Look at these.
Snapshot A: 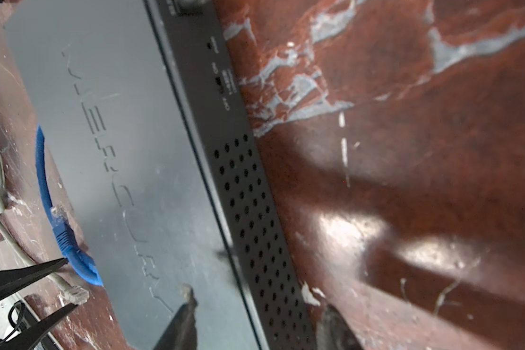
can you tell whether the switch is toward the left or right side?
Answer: Left.
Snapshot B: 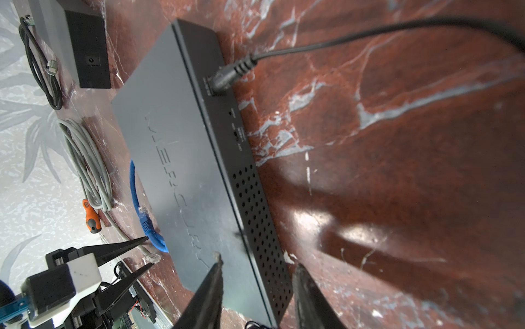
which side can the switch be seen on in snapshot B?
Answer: Left.
